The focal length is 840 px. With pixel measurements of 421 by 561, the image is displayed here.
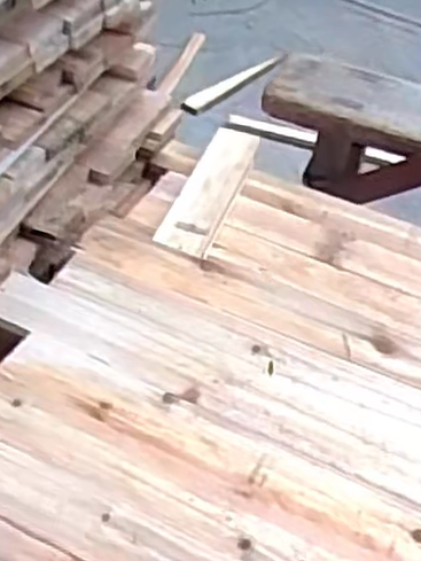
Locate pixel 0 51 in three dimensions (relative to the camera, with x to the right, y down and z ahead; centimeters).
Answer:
(-18.2, -19.8, 71.5)

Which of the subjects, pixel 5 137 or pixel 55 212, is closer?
pixel 5 137

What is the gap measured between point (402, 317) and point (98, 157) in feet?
1.179

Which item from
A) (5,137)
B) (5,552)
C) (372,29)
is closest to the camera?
(5,552)

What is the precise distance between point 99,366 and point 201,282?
0.429 ft

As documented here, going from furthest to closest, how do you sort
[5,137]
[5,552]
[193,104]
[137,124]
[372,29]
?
[372,29]
[193,104]
[137,124]
[5,137]
[5,552]

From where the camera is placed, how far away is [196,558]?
0.632 metres

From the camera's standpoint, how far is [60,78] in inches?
31.95

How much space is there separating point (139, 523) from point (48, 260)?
0.321 m

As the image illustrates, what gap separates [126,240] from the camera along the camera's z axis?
0.845 m

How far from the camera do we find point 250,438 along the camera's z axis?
69.9cm

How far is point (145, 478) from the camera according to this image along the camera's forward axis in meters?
0.672

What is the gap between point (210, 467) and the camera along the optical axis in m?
0.682

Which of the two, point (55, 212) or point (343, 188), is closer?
point (55, 212)

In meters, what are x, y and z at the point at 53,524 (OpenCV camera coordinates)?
(-0.116, 0.178, 0.641)

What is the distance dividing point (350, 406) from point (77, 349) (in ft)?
0.791

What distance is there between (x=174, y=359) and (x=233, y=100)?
1251mm

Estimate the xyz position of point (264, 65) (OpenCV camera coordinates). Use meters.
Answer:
(0.130, -0.518, 2.000)

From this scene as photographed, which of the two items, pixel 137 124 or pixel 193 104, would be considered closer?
pixel 137 124

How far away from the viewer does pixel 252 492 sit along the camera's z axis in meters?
0.668

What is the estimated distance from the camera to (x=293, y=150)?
1.846m

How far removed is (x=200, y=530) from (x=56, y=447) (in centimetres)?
13.1

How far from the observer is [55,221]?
842 millimetres
